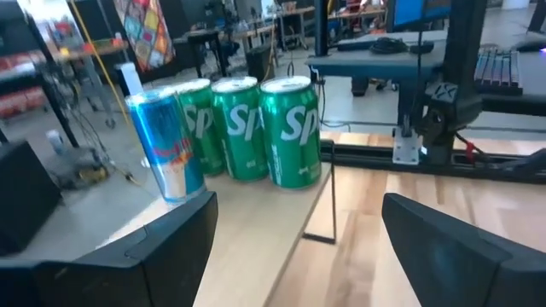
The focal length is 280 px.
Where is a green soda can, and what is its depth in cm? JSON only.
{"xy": [288, 101], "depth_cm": 27.9}
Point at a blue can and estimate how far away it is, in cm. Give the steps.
Location: (156, 111)
Endpoints: (145, 154), (190, 137)
Apparent size = sqrt((190 - 145)^2 + (154 - 137)^2) = 48 px
Real size: about 4.9 cm
Distance = focal length * real size / apparent size = 280 * 4.9 / 48 = 28.6 cm
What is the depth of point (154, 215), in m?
0.324
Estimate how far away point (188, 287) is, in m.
0.081
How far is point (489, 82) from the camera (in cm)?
73.5
